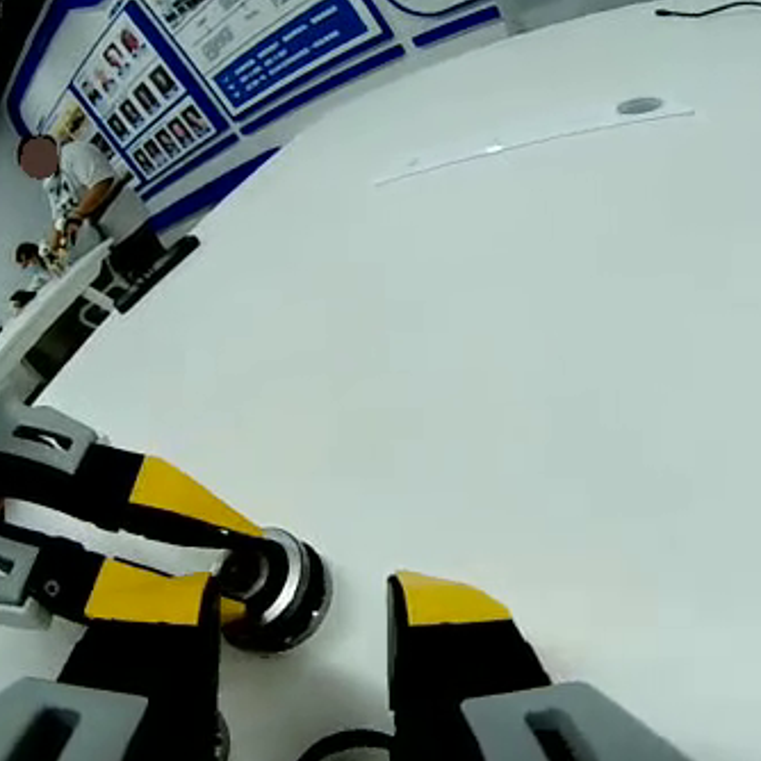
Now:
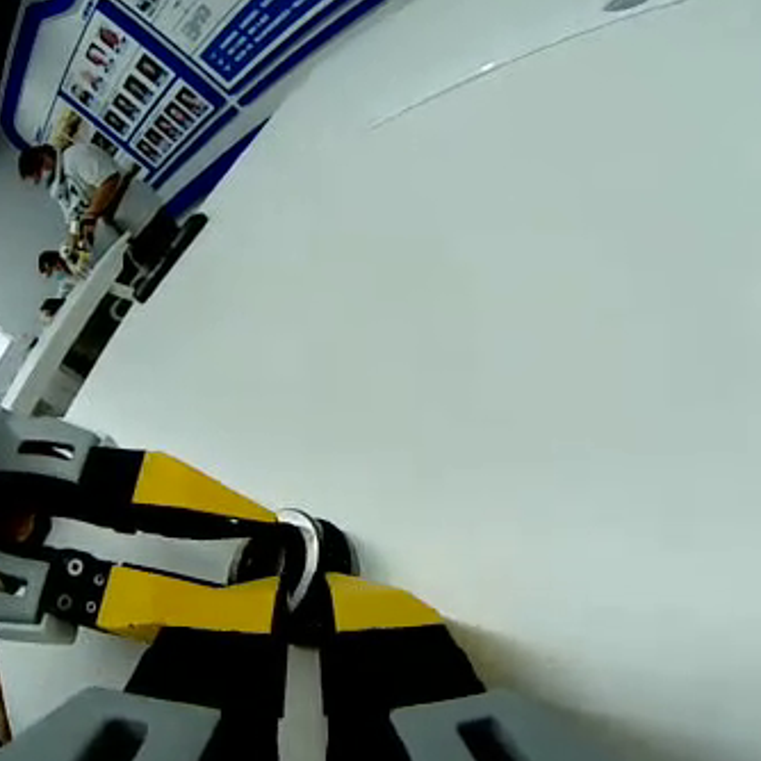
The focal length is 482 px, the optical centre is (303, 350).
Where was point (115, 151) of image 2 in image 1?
[111, 155]
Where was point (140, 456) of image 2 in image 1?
[139, 459]
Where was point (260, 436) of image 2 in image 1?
[239, 457]
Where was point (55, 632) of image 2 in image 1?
[35, 616]
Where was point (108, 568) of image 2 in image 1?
[100, 560]
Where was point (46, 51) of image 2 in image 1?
[66, 42]
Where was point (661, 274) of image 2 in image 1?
[627, 362]
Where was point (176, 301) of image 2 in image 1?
[160, 315]
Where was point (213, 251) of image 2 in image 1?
[203, 273]
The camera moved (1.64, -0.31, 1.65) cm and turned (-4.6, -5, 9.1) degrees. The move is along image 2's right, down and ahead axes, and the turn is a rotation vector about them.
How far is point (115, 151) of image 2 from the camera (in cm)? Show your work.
Match in image 1: (111, 155)
Lens distortion: too large to triangulate
Estimated depth ≈ 345.6 cm
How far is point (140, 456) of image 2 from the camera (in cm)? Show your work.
Match in image 1: (139, 459)
Lens distortion: too large to triangulate
Estimated depth ≈ 15.1 cm
